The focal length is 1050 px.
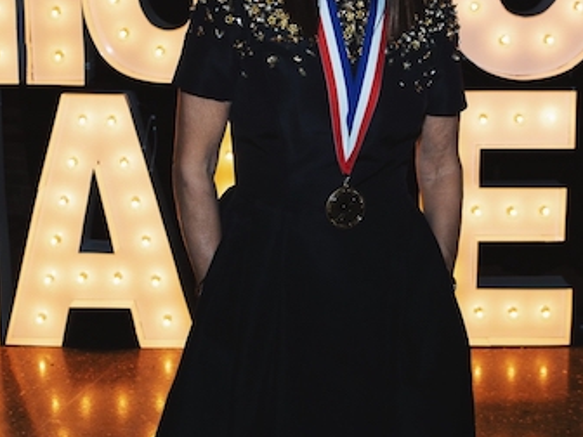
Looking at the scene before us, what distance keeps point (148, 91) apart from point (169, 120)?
47 centimetres

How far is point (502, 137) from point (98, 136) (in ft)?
4.71

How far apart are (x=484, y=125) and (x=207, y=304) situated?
6.89ft

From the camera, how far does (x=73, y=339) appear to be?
394 centimetres

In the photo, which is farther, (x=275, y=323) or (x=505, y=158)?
(x=505, y=158)

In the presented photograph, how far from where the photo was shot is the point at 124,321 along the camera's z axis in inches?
159

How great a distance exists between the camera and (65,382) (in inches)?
141

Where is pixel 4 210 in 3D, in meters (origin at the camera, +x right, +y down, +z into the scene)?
(-1.05, -0.03, 3.88)

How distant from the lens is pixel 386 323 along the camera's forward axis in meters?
1.80

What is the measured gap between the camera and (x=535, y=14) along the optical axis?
363cm

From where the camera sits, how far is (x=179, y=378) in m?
1.81

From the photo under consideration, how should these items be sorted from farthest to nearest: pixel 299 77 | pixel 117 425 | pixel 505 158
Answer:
pixel 505 158 > pixel 117 425 > pixel 299 77

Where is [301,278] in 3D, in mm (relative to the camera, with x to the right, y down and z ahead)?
(17, 99, 1772)

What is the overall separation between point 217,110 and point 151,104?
3.46m

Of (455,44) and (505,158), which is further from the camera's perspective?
(505,158)

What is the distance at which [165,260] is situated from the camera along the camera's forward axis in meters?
3.76

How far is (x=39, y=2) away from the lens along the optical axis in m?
3.70

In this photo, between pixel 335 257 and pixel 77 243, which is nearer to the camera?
pixel 335 257

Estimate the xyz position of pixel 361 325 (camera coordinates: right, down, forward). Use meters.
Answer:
(0.12, 0.18, 1.78)

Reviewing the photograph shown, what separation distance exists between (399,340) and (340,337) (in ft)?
0.39

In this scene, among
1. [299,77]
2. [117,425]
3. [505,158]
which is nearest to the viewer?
[299,77]

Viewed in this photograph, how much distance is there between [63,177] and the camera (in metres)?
3.75

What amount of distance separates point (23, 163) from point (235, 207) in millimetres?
3671
